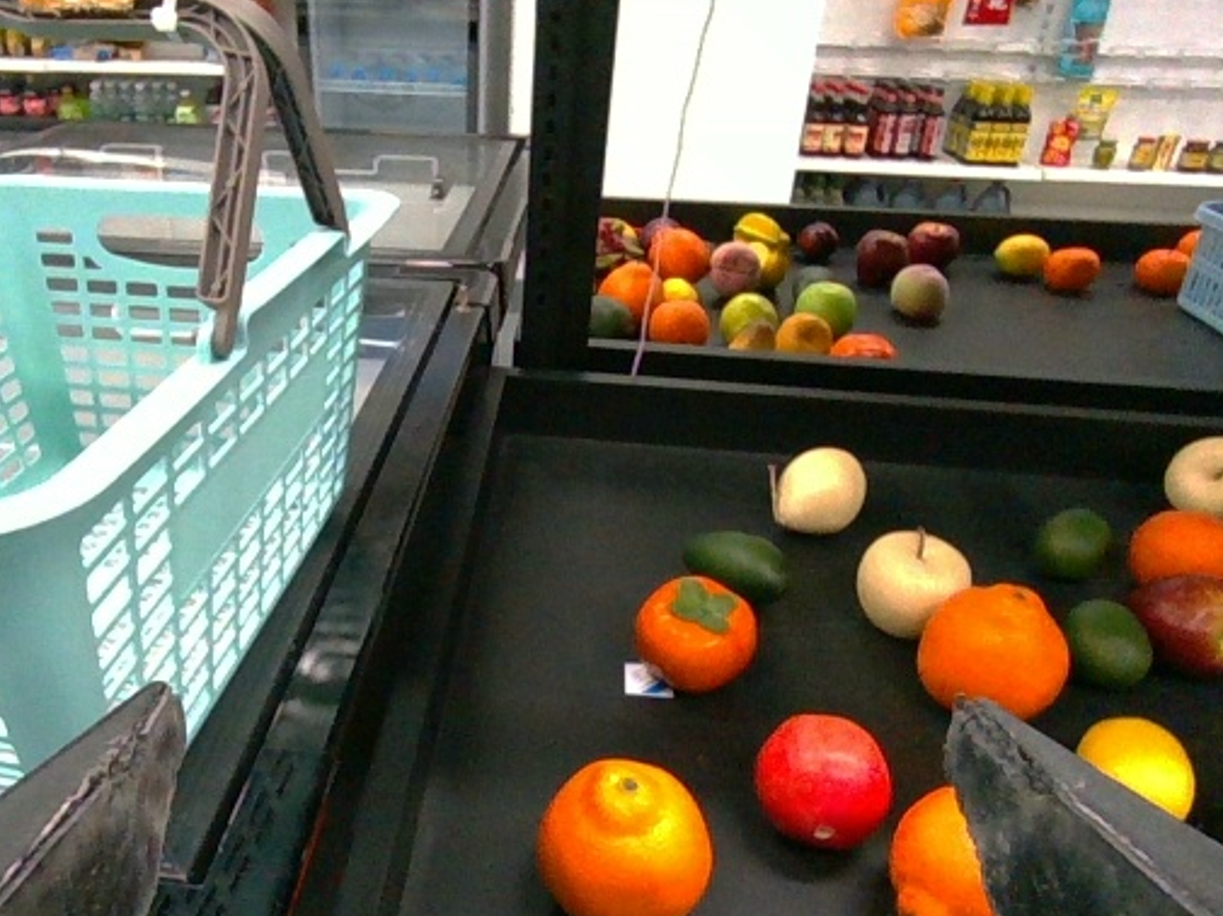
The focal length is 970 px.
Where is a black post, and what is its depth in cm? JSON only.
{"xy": [553, 340], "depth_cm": 103.7}
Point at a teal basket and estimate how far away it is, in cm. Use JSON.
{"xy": [1219, 282], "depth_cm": 140.6}
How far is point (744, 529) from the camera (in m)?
0.896
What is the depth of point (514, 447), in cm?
103.0
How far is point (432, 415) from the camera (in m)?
0.747
